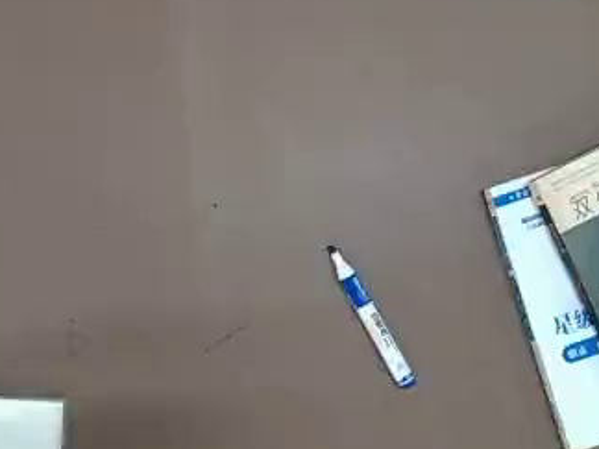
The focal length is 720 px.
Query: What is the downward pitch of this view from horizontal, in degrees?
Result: Roughly 85°
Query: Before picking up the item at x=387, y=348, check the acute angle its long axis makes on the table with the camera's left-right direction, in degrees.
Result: Roughly 61°
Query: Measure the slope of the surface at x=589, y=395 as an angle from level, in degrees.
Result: Roughly 1°
